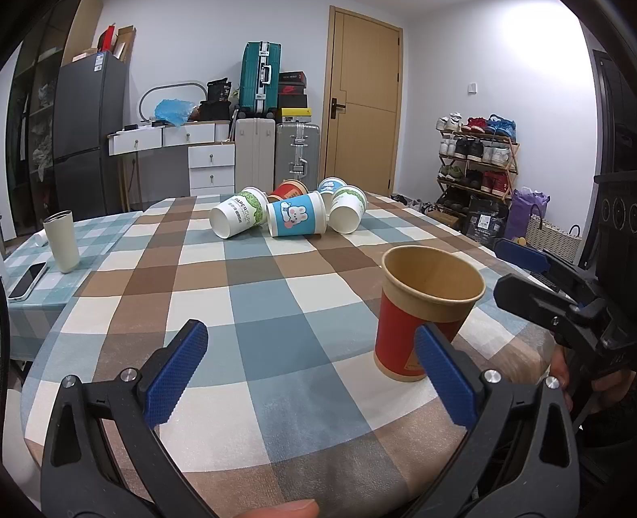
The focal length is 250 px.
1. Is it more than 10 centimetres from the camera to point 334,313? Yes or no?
yes
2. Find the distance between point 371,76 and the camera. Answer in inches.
About 86.5 inches from the camera.
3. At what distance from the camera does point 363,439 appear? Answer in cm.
It's 12.4 centimetres away.
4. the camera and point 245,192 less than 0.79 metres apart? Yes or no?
yes
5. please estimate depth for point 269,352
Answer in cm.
Roughly 18.6 centimetres.
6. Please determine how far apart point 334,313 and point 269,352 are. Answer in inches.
approx 3.1 inches
